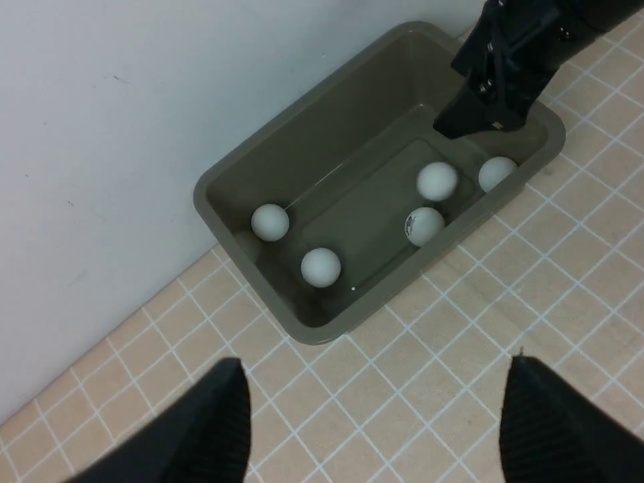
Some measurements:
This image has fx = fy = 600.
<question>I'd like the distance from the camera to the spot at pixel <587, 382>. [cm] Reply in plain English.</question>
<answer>Relative to the camera, the spot at pixel <587, 382> sits at a depth of 50.5 centimeters.</answer>
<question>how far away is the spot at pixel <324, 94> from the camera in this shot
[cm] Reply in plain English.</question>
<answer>The spot at pixel <324, 94> sits 61.7 centimeters from the camera.</answer>
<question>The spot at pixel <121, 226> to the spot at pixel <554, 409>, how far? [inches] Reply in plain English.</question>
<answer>From the spot at pixel <121, 226> to the spot at pixel <554, 409> it is 21.8 inches.</answer>
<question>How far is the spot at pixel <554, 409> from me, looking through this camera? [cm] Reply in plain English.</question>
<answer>In this image, the depth of the spot at pixel <554, 409> is roughly 9.1 centimeters.</answer>
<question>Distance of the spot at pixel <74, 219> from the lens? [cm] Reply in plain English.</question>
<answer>The camera sees the spot at pixel <74, 219> at a depth of 55.5 centimeters.</answer>
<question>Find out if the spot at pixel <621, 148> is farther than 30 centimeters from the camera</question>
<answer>yep</answer>
